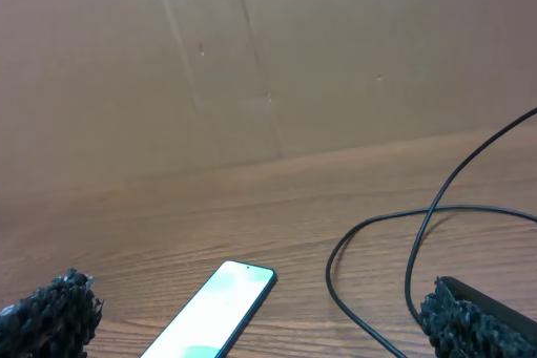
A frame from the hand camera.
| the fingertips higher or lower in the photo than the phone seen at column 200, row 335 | higher |
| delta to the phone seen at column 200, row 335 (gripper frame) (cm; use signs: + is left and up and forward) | (6, -20, 15) |
